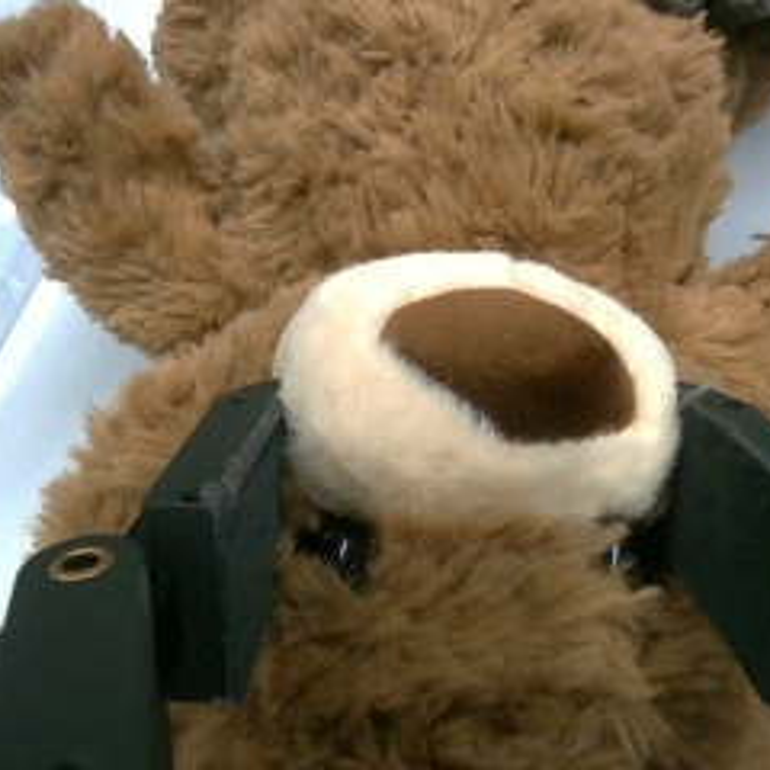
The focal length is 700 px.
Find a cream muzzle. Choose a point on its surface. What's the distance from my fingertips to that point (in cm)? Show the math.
Where the fingertips would meet: pixel (473, 431), depth ≈ 11.4 cm
Cream muzzle: pixel (373, 437), depth ≈ 8.8 cm
Forward = object depth - fingertip depth = 8.8 - 11.4 = -2.6 cm
Right of the fingertips ≈ -1.5 cm
Down from the fingertips ≈ -0.1 cm
Straight-line distance = sqrt(forward^2 + right^2 + down^2) = sqrt((-2.6)^2 + (-1.5)^2 + (-0.1)^2) = 3.0 cm
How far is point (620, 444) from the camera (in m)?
0.088
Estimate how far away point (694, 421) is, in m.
0.089
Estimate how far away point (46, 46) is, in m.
0.154
